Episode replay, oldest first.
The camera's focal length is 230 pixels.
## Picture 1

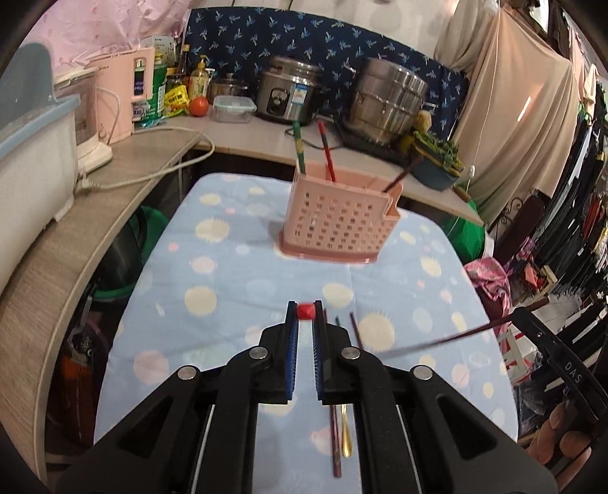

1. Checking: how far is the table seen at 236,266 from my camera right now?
34.6cm
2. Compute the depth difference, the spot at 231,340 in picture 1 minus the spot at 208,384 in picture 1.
19.9cm
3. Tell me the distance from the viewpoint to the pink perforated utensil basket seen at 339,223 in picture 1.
34.8cm
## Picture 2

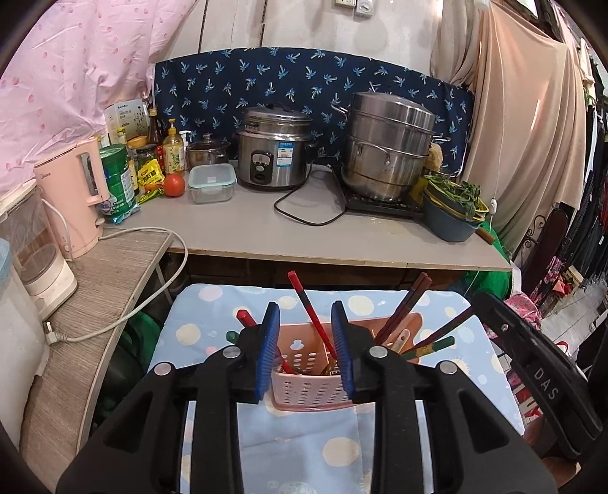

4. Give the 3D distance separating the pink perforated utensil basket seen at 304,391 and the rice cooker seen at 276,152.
62.0cm
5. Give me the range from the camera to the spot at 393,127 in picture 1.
71.8cm
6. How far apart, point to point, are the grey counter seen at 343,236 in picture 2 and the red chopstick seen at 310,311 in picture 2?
38.2cm
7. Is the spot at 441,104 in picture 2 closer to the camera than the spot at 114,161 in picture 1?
no
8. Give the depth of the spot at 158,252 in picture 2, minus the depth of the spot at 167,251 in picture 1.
8.3cm
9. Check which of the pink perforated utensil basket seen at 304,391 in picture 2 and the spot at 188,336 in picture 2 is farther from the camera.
the spot at 188,336 in picture 2
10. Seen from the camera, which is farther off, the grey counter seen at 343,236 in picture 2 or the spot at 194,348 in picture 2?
the grey counter seen at 343,236 in picture 2
